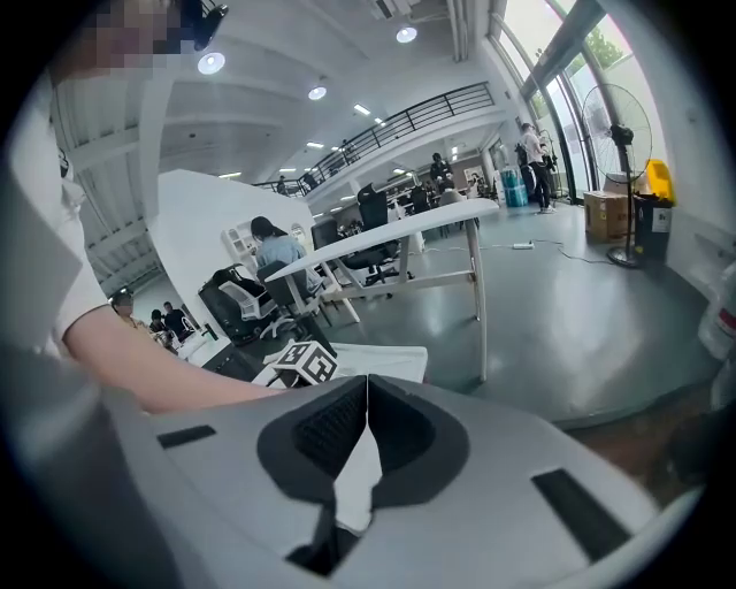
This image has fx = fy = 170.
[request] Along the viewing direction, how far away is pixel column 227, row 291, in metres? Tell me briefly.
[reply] 1.6 m or so.
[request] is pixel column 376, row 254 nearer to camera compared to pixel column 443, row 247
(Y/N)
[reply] Y
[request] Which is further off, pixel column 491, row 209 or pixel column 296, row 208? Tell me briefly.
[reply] Farther: pixel column 296, row 208
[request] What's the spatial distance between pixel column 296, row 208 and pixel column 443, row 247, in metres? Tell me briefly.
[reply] Somewhere around 4.1 m.
